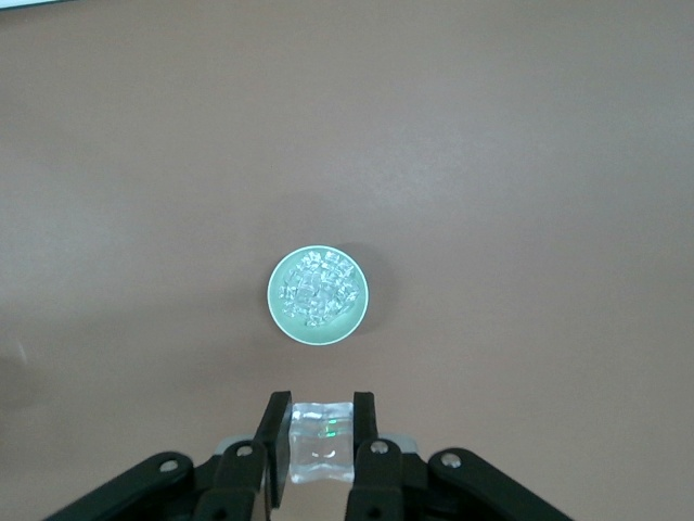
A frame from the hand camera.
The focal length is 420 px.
From the surface at (x=143, y=59), how far is the surface at (x=63, y=473) (mm)? Reply in plain English. Estimated: 631 mm.
Is the surface at (x=445, y=262) less than 1000 mm away from where the picture was taken? yes
Is it the case that the surface at (x=63, y=473) is closer to the camera than the surface at (x=256, y=478)? no
What's the distance to the surface at (x=143, y=59) from the camera position (mm)? Reply in plain English. Looks like 581 mm.
